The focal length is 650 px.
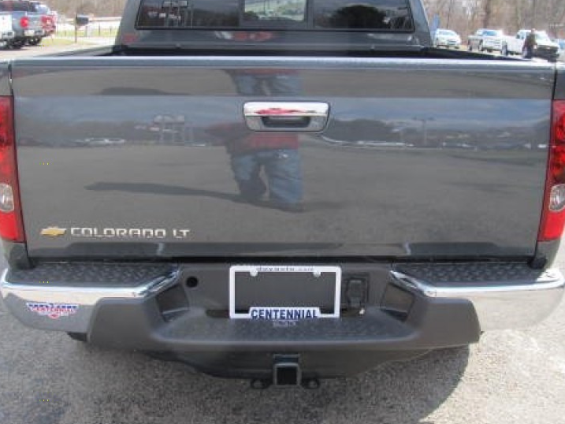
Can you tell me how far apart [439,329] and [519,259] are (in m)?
0.47

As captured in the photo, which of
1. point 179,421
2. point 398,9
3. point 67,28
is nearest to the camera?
point 179,421

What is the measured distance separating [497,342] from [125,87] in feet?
8.91

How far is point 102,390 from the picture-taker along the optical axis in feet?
10.8

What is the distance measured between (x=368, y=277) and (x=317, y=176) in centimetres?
46

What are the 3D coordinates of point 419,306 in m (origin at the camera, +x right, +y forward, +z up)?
(0.52, 2.47, -0.35)

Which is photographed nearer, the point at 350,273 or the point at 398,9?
the point at 350,273

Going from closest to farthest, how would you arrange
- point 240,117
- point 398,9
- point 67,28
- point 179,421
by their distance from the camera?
point 240,117 < point 179,421 < point 398,9 < point 67,28

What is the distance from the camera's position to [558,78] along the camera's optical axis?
7.86 ft

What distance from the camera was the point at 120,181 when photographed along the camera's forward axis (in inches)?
95.7

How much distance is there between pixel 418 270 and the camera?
2.57m

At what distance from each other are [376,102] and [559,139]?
0.72 meters

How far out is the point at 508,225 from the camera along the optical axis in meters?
2.54

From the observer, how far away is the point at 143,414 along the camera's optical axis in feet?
10.2

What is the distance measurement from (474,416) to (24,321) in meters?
2.07

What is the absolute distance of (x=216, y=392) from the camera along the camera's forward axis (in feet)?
10.8

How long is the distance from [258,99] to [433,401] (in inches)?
71.4

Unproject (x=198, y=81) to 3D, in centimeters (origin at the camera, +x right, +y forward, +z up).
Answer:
(-30, 235, 47)

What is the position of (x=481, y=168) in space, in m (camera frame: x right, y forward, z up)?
(0.75, 2.45, 0.17)

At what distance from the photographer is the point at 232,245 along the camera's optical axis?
99.3 inches

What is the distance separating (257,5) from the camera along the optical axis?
4.44m

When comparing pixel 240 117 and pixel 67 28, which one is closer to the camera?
pixel 240 117

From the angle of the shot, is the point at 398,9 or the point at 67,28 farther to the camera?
the point at 67,28
